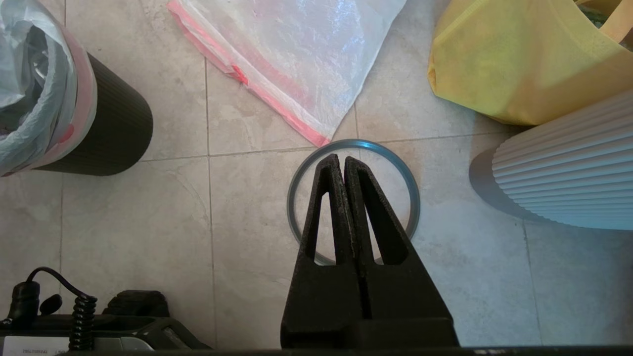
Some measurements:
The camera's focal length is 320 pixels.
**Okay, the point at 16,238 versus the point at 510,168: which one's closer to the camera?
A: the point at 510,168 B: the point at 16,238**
A

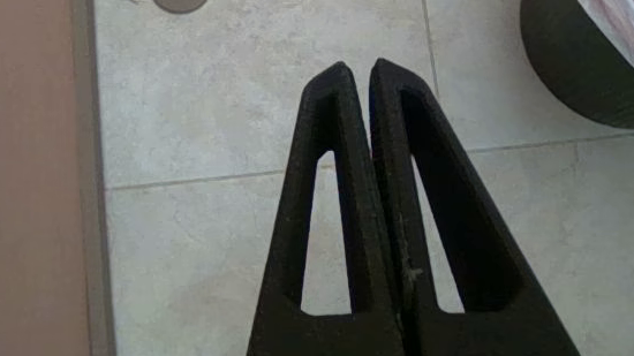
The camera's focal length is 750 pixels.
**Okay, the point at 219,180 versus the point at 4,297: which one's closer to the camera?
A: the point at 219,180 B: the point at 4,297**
B

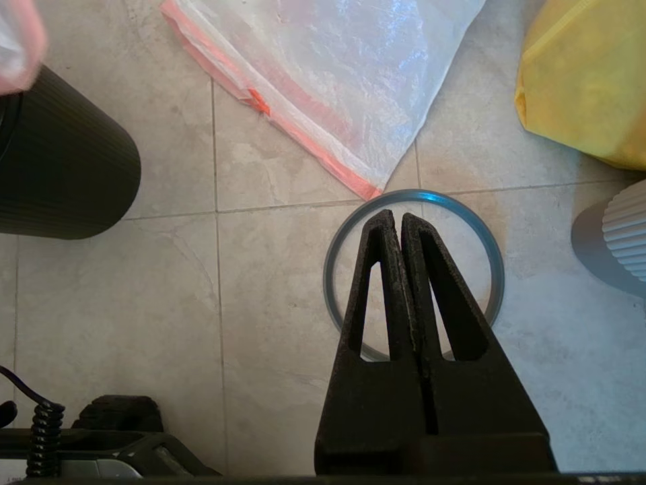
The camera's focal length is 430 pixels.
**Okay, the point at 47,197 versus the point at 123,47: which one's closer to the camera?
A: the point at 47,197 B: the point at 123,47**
A

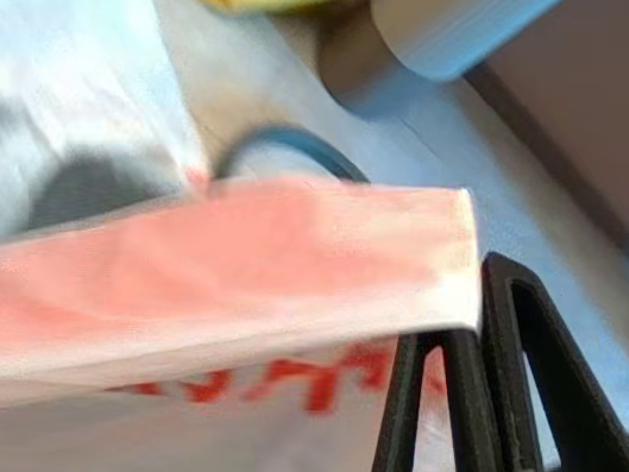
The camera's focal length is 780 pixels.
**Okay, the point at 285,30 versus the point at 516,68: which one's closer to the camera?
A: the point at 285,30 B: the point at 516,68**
A

